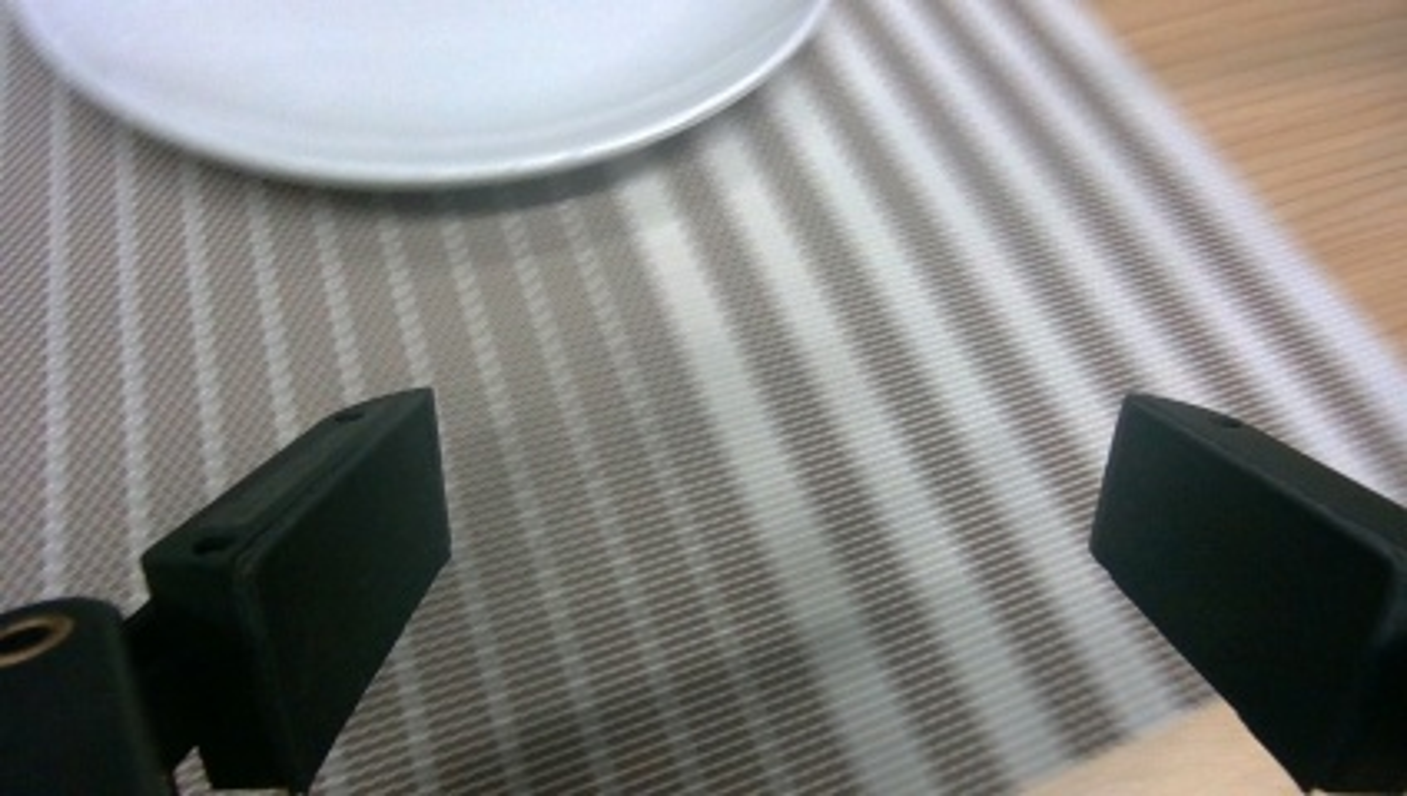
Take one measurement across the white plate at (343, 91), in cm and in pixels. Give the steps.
Real size ≈ 13.2 cm
Edges: (87, 94), (741, 94)
Apparent size = 741 - 87 = 654 px
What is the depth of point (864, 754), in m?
0.12
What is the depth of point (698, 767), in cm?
11.4
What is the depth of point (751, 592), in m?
0.13
